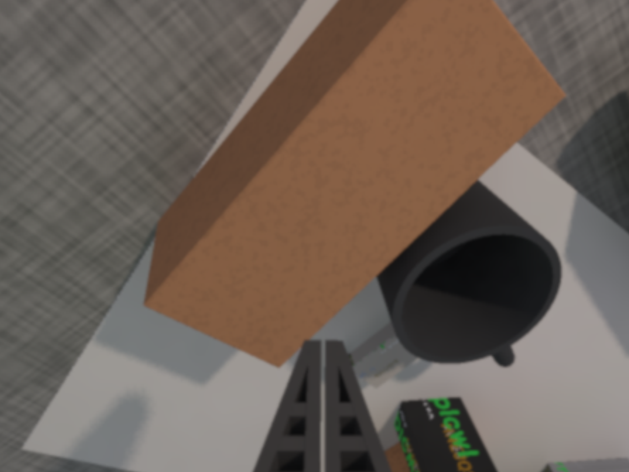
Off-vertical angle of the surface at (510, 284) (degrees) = 3
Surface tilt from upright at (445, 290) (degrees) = 3
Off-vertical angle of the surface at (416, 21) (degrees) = 90
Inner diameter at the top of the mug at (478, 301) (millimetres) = 63
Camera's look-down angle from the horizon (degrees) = 56
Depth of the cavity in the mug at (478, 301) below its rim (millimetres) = 60
